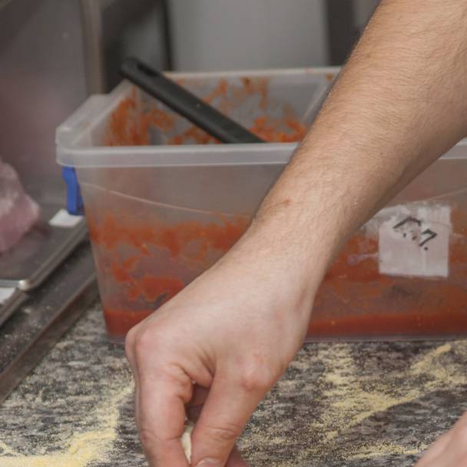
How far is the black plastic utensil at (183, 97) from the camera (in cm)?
227.5
